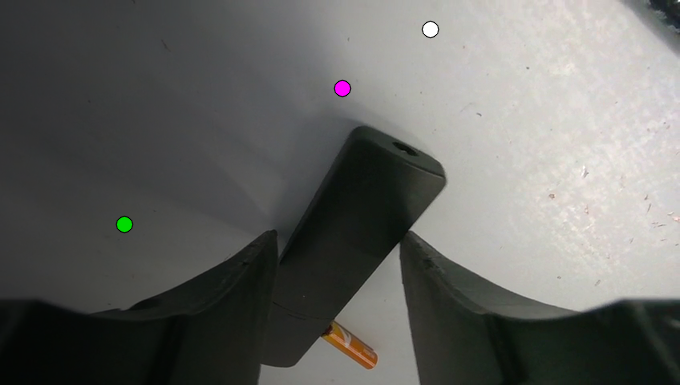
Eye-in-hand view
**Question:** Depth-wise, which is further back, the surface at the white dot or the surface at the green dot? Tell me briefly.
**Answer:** the surface at the green dot

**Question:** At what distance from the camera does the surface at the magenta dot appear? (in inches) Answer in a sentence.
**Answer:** It's about 4.4 inches away.

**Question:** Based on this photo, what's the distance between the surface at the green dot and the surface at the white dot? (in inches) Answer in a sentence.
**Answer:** My estimate is 5.7 inches.

